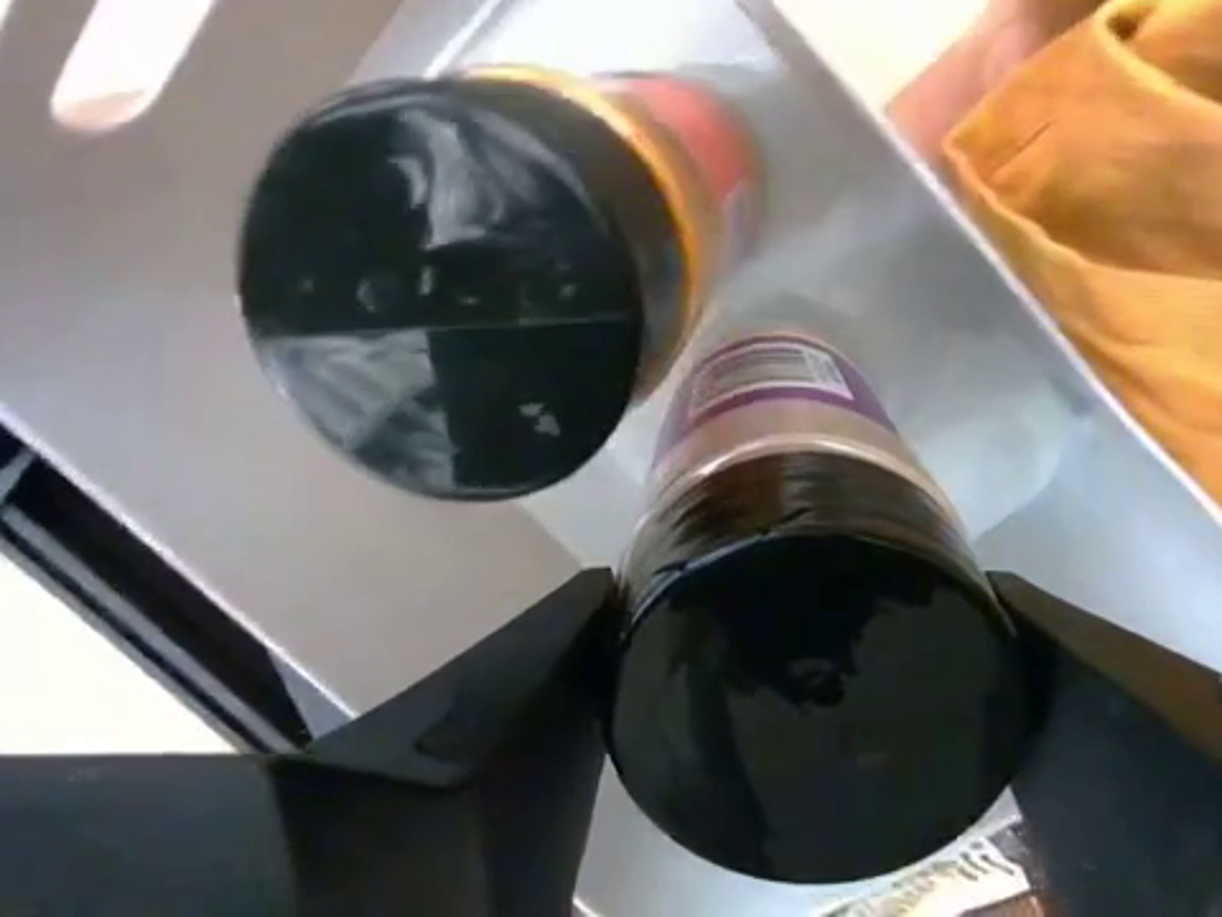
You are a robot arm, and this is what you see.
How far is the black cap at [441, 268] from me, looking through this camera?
8.6 cm
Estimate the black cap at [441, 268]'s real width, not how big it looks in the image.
4.5 cm
